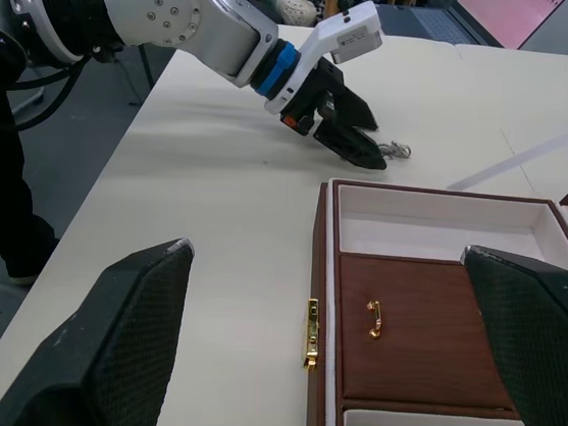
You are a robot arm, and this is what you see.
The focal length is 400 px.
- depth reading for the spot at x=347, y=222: 29.0 centimetres
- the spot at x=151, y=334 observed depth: 7.4 centimetres
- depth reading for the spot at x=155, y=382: 7.5 centimetres
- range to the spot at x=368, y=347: 18.4 centimetres
